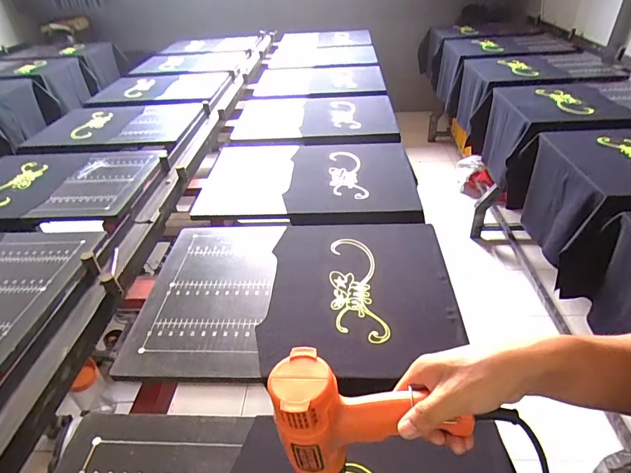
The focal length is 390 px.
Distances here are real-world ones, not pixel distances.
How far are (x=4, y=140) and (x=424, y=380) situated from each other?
2590 millimetres

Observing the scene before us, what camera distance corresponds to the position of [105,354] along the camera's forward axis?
1.710 meters

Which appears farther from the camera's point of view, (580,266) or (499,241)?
(499,241)

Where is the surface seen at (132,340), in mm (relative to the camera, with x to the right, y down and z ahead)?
(-330, 188, 709)

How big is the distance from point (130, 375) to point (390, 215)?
26.23 inches

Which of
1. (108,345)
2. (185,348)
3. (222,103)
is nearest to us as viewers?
(185,348)

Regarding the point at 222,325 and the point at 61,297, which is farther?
the point at 61,297

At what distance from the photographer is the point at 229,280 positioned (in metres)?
0.822

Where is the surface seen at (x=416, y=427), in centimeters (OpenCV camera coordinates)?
(8.6, 16.3, 33.5)

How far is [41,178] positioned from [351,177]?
104.5cm

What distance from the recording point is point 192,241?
93.0 cm

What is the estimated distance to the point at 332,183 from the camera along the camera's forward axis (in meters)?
1.153

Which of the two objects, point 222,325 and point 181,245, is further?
point 181,245

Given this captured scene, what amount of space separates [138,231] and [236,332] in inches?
18.74

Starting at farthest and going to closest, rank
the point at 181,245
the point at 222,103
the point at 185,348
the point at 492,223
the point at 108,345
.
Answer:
1. the point at 492,223
2. the point at 222,103
3. the point at 108,345
4. the point at 181,245
5. the point at 185,348

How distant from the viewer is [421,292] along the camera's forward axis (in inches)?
30.03

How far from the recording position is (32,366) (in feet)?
2.169

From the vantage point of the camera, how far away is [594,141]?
124.9cm

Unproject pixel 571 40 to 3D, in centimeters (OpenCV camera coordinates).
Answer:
(149.9, -115.1, 230.0)

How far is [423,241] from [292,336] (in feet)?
1.239

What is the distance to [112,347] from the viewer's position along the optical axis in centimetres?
177.5

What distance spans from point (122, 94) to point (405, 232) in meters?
1.979

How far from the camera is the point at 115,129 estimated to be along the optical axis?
1.692 meters
